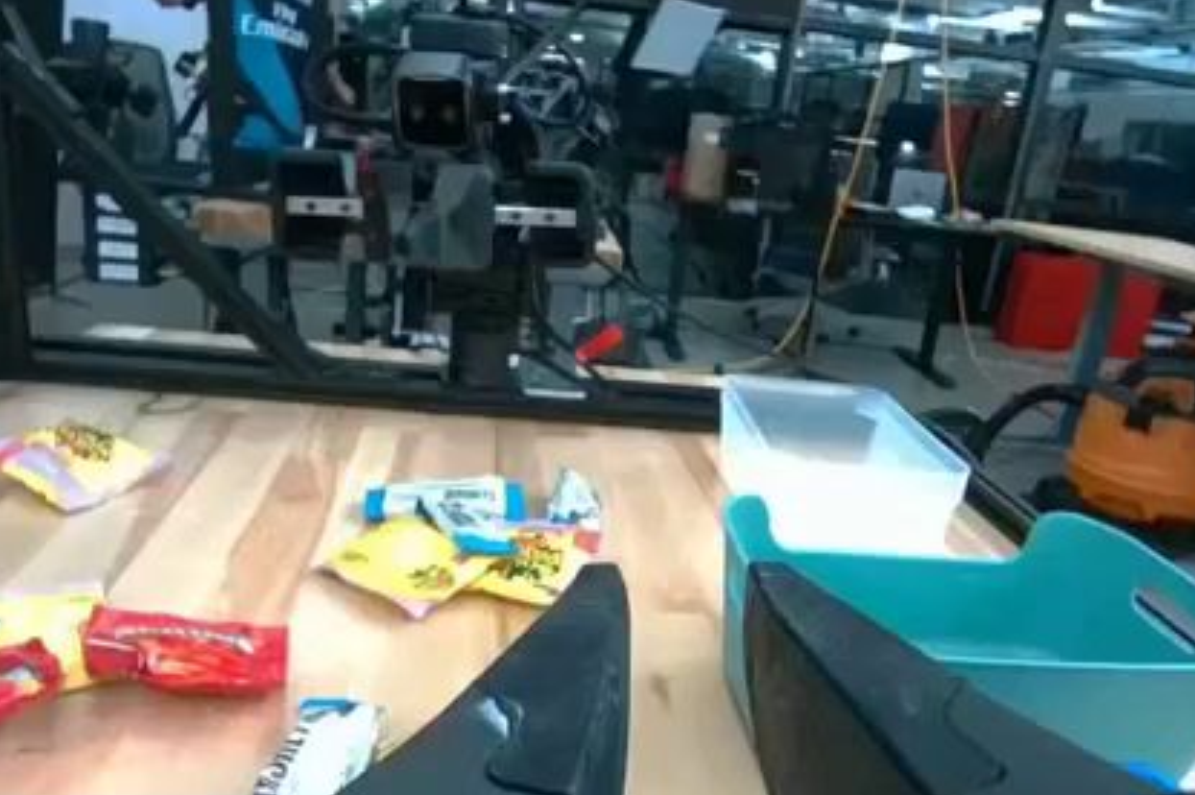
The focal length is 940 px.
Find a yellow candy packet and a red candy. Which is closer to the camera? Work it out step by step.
Yellow candy packet: pixel (401, 563), depth ≈ 47.1 cm
Red candy: pixel (177, 652), depth ≈ 37.2 cm
Comparison: 37.2 < 47.1
Closer to the camera: red candy
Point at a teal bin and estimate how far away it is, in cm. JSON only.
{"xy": [1078, 629], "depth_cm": 46.1}
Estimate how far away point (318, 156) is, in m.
0.538
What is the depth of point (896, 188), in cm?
437.5
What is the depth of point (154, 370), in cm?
71.9
